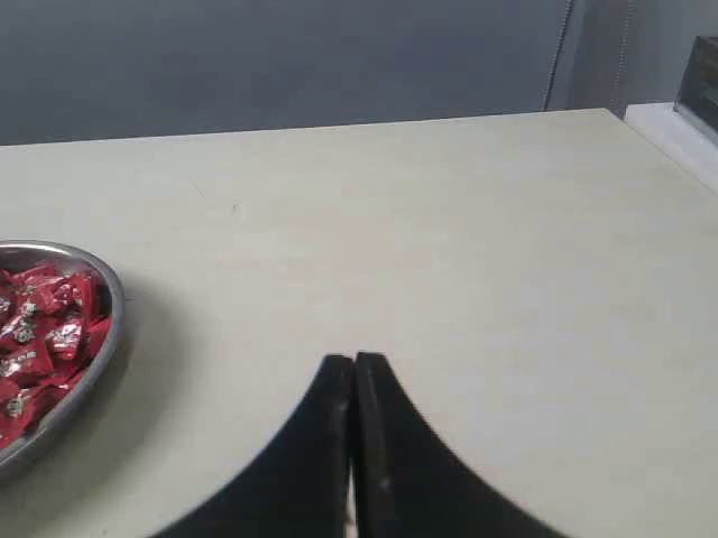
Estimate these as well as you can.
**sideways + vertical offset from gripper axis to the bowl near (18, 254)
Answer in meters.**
To center the bowl near (18, 254) on the tool axis, the gripper moves 0.247 m to the left and 0.079 m down.

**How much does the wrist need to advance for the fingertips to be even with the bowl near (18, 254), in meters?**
Depth-wise, along the approach, the bowl near (18, 254) lies in front of the fingers by 0.286 m.

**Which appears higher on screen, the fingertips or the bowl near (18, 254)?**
In the image, the bowl near (18, 254) appears higher than the fingertips.

